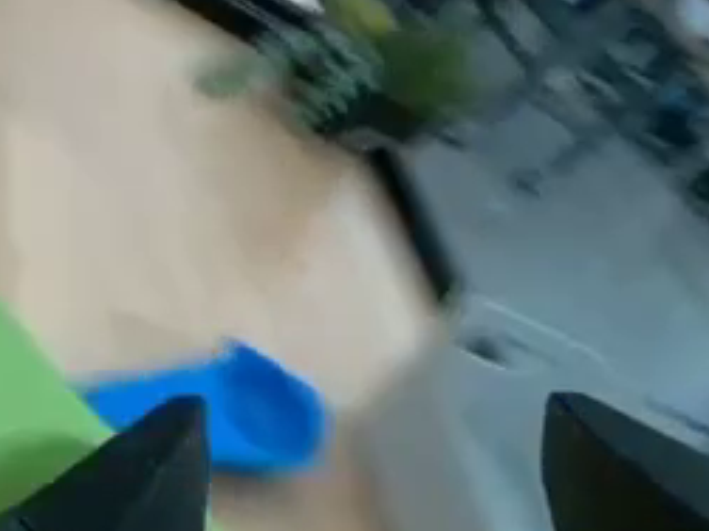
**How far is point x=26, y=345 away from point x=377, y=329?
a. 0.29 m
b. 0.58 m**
a.

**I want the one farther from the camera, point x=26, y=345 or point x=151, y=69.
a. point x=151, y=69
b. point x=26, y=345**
a.

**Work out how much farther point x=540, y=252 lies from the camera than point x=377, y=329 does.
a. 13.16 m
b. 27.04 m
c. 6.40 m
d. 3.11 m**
d.

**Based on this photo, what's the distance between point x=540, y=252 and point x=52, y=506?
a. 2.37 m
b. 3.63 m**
b.

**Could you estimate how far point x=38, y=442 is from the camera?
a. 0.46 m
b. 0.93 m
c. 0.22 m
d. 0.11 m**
c.

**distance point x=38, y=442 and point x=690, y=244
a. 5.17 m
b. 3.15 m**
a.

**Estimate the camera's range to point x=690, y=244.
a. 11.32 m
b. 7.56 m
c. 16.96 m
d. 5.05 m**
d.

